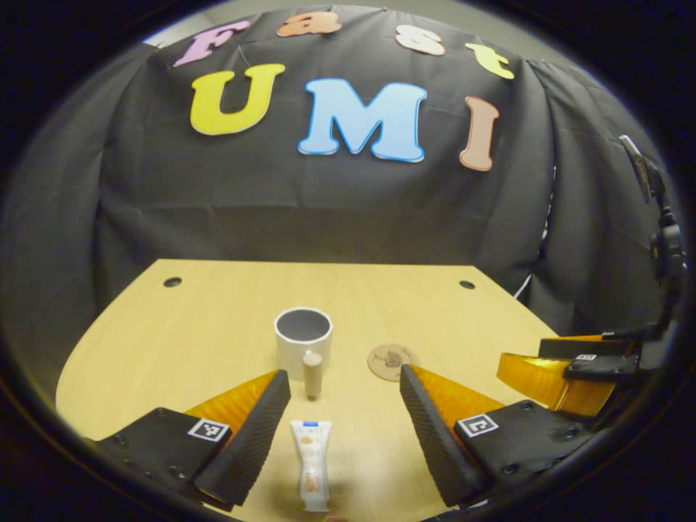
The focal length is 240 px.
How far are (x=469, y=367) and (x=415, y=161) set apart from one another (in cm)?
69.0

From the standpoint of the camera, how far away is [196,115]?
528mm

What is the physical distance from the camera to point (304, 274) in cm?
70.9

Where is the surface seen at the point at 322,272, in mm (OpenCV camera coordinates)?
(-82, 43, 733)

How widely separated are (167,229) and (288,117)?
0.65 m

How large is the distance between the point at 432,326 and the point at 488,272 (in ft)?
1.92

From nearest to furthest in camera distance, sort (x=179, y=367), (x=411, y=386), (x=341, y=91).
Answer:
(x=411, y=386), (x=179, y=367), (x=341, y=91)

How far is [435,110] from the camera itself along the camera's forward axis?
0.60m

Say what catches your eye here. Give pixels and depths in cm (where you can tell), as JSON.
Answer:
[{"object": "toothpaste", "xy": [312, 464]}, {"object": "desktop", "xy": [190, 334], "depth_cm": 37.9}]

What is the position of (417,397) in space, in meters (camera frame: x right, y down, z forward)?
(0.037, 0.080, 0.097)

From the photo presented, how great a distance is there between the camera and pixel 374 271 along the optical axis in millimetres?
779

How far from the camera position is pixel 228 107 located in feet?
1.77

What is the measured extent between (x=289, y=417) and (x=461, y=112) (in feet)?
3.49

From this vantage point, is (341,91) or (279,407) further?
(341,91)

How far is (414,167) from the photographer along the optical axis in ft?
2.28

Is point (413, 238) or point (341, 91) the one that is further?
point (413, 238)

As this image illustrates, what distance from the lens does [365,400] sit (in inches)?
11.96

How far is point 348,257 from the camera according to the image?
2.674 feet
